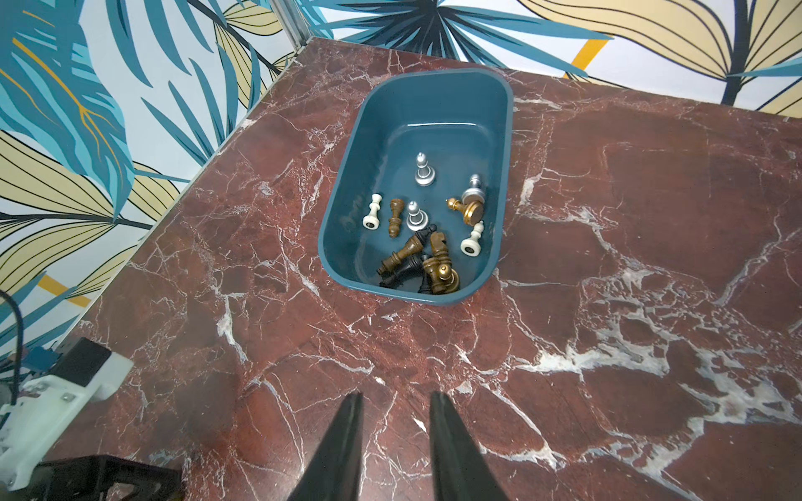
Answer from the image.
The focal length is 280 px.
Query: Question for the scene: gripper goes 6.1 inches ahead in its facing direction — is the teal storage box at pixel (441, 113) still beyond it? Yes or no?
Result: Yes.
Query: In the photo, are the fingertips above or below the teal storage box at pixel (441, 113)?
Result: Below.
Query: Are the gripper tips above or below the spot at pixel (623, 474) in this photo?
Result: Above.
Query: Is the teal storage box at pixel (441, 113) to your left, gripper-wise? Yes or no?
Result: No.
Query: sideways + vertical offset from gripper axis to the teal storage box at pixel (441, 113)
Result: Right 2.3 inches; up 2.7 inches.
